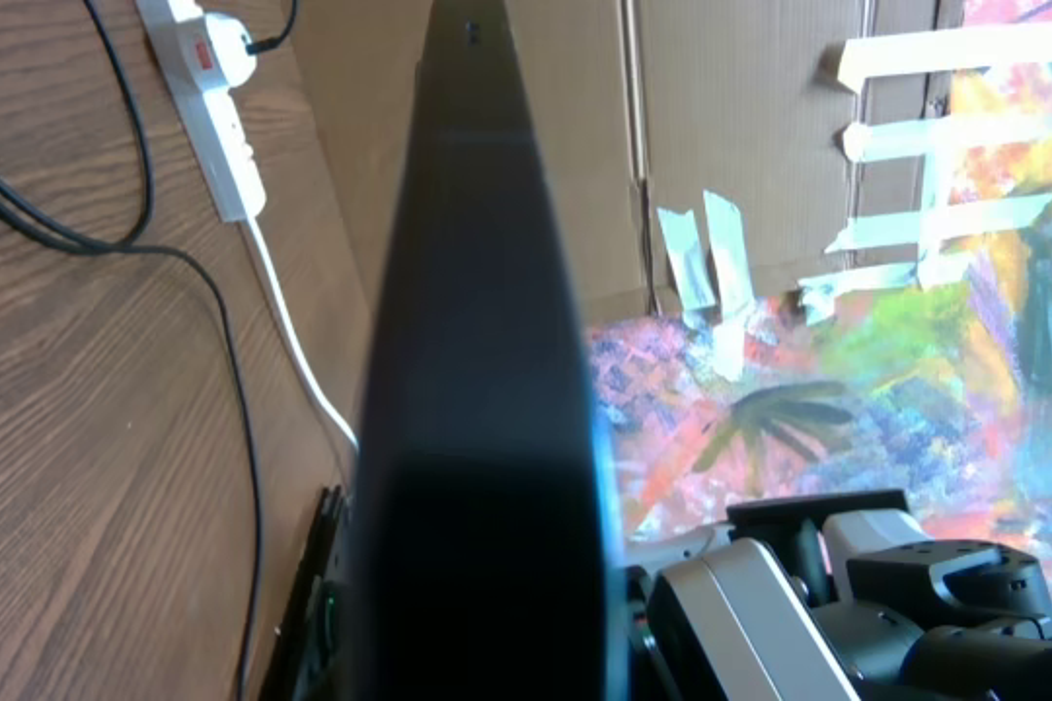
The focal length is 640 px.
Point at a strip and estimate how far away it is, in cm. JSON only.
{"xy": [938, 224], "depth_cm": 96.0}
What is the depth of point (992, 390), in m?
1.096
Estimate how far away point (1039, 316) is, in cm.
103.3
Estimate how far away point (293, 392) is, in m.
0.617
